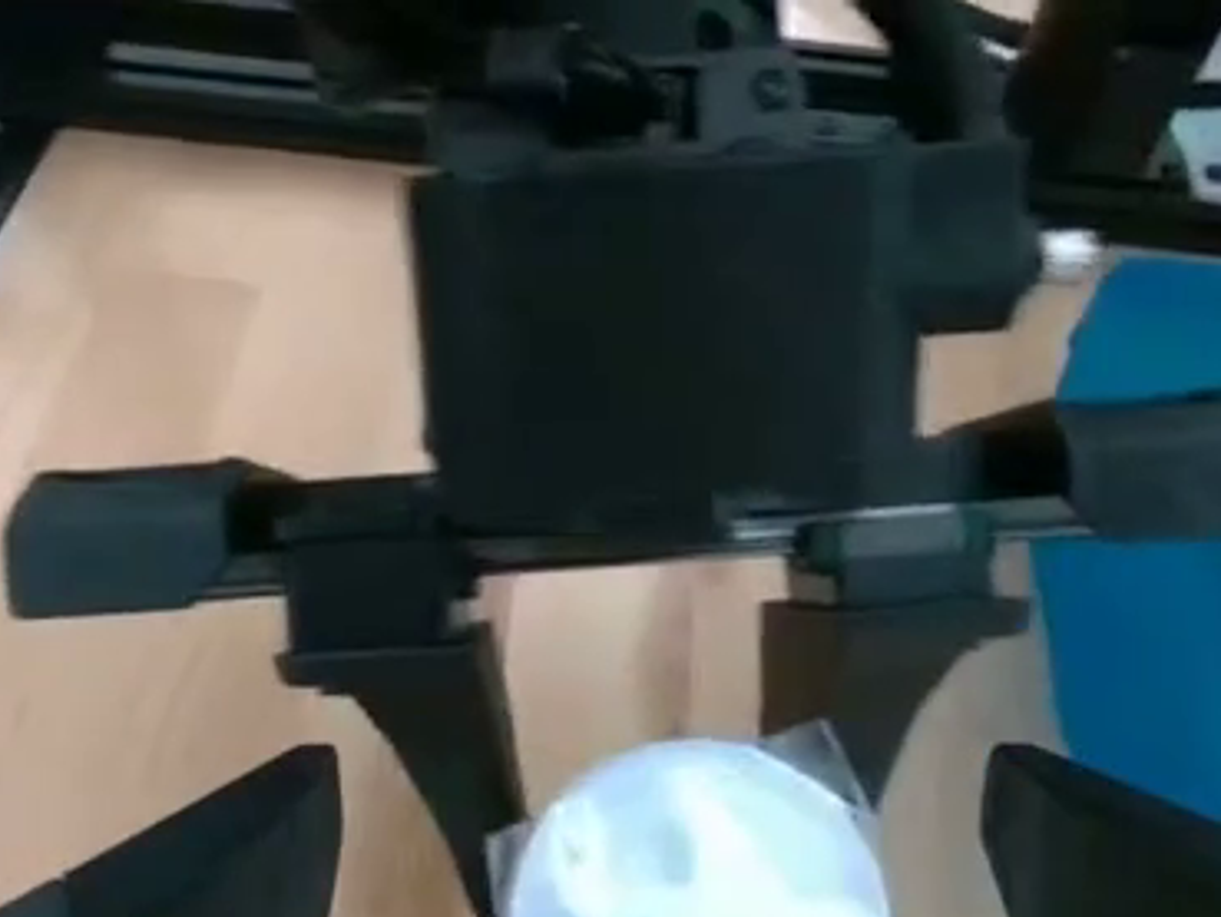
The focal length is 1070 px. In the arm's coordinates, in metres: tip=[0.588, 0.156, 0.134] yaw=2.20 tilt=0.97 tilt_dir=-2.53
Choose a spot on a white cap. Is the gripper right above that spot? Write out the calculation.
White cap: pixel (696, 888)
Spot straight below the gripper: (646, 850)
Error right in the image ~ 0.006 m
Error up in the image ~ -0.004 m
Image right, in the arm's axes = (cos(yaw), sin(yaw)) = (cos(2.20), sin(2.20)) = (-0.589, 0.808)
Image up, in the arm's axes = (-sin(yaw), cos(yaw)) = (-0.808, -0.589)
Move = error right * image right + error up * image up = 0.006 * (-0.589, 0.808) + (-0.004) * (-0.808, -0.589) = (0.000, 0.007) m
Goal = tip + move = (0.588, 0.156) + (0.000, 0.007) = (0.588, 0.163) m
Distance to move = sqrt(0.000**2 + 0.007**2) = 0.007 m
Lined up (within 0.02 m)? 0.007 < 0.02, so yes
